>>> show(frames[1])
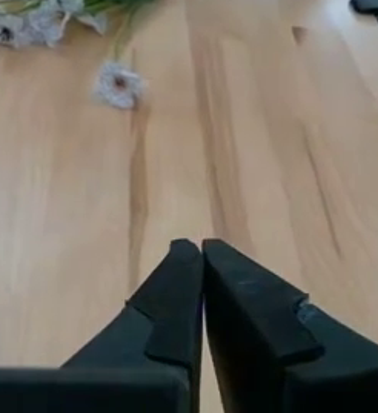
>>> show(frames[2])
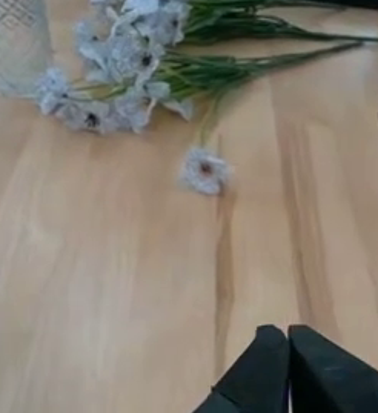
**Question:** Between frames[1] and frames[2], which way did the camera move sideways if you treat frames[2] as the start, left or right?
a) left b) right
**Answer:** b)

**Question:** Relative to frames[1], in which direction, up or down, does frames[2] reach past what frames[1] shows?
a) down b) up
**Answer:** b)

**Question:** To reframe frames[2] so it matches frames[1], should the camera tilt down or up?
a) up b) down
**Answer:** b)

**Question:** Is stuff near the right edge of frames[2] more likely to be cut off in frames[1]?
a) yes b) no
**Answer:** b)

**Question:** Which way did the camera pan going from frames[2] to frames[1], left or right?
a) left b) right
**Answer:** b)

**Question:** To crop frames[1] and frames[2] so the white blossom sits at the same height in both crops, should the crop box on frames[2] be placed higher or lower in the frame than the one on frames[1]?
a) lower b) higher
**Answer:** a)

